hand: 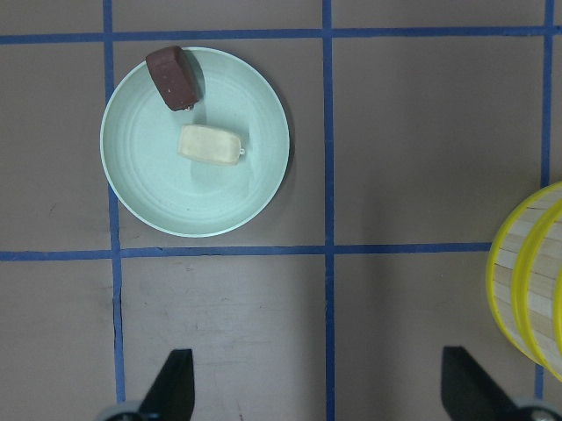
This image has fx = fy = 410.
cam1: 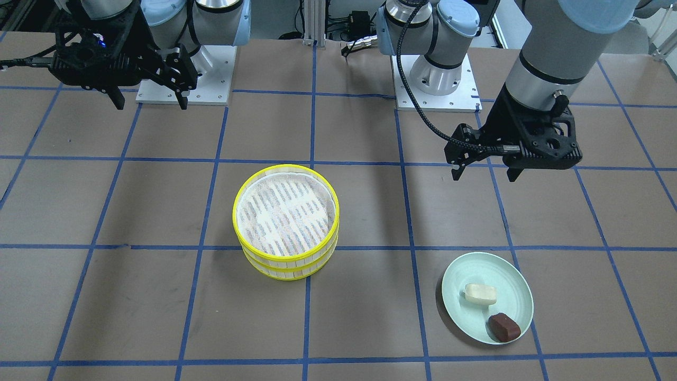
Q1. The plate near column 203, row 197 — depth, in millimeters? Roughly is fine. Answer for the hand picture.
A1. Approx. 454 mm.

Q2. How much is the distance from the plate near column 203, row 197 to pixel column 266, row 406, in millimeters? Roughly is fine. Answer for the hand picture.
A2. Approx. 251 mm.

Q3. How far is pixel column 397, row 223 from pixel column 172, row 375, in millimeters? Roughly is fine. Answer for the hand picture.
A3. Approx. 371 mm.

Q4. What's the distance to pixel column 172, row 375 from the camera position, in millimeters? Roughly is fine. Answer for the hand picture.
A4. Approx. 126 mm.

